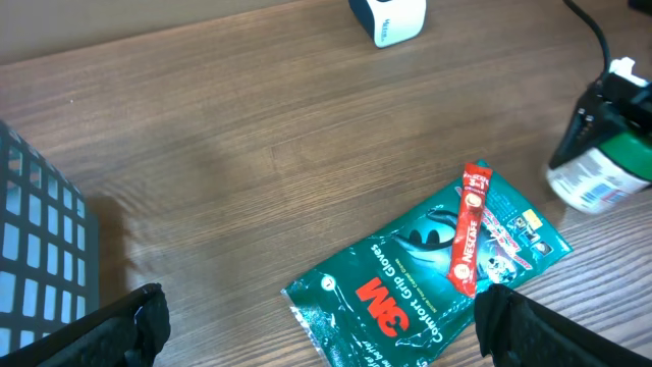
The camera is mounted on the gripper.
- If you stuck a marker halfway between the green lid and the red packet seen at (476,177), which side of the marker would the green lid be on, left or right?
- Right.
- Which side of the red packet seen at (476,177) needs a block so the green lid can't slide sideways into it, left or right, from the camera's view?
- Right.
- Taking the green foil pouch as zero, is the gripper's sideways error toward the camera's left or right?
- Left.
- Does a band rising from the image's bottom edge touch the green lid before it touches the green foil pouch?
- No.
